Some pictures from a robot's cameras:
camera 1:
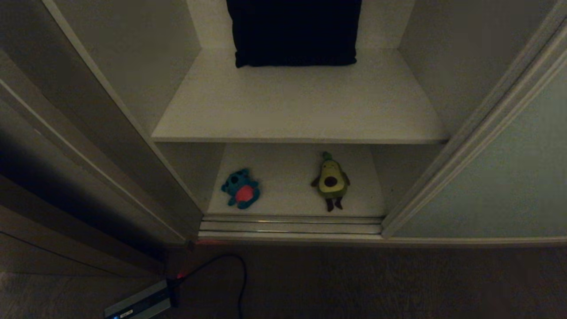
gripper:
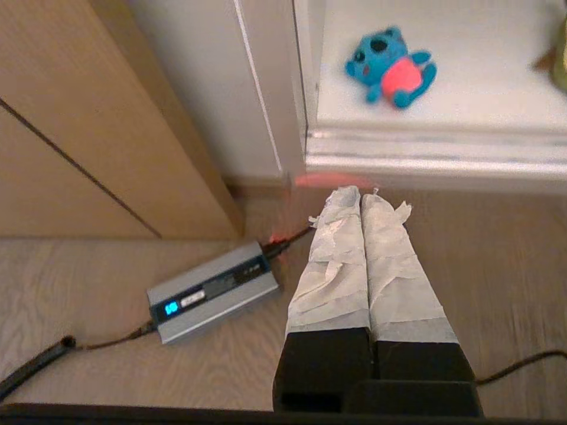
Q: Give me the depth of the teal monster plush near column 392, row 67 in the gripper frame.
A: 28.9 inches.
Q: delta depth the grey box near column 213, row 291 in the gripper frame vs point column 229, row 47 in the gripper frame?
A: 8.2 inches.
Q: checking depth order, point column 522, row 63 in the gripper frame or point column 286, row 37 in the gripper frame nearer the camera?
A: Point column 286, row 37 in the gripper frame.
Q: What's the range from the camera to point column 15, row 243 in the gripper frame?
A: 33.4 inches.
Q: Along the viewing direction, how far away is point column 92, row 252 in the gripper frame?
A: 32.2 inches.
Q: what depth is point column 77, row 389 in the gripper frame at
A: 28.2 inches.
